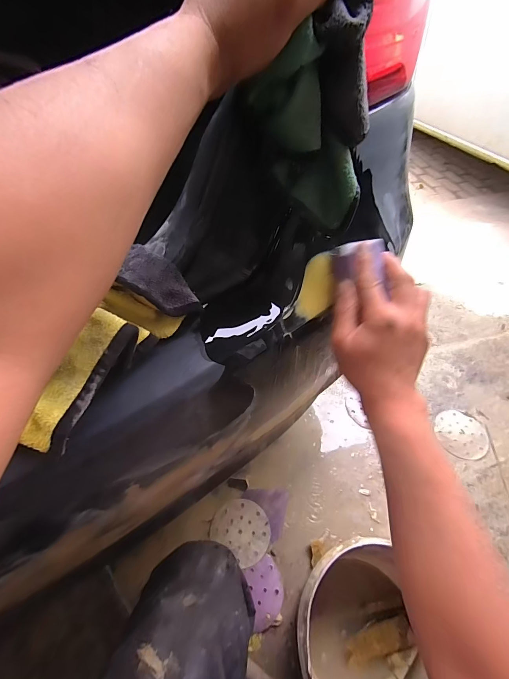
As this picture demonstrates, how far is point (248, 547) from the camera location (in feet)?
2.464

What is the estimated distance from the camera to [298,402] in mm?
492

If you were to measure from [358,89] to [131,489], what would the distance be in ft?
1.429

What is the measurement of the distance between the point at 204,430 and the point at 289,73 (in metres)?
0.337

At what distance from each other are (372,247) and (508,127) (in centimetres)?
164.1

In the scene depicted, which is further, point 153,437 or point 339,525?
point 339,525

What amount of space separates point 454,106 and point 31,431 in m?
2.105

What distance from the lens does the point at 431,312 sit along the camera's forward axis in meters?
1.223

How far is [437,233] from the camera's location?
1656 mm

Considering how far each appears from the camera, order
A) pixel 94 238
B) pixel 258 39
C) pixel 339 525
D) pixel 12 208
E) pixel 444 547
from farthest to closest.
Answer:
pixel 339 525 → pixel 444 547 → pixel 258 39 → pixel 94 238 → pixel 12 208

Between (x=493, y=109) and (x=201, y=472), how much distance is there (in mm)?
1933

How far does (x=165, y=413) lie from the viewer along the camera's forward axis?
0.291m

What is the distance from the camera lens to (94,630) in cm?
68.2

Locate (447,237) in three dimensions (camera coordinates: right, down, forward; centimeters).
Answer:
(101.6, -53.6, 164.2)

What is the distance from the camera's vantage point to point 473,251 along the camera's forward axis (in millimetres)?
1503

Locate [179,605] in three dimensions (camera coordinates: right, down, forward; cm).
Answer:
(-10.9, 38.6, 45.3)

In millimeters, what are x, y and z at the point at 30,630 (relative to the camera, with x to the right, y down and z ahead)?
(-479, 623, 668)

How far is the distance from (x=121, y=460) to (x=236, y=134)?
0.332 m

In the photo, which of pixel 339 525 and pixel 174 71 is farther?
pixel 339 525

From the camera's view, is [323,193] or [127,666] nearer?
[323,193]

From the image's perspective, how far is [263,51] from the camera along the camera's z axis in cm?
23.1

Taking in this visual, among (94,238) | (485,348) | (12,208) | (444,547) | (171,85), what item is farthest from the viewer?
(485,348)

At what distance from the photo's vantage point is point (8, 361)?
4.66 inches
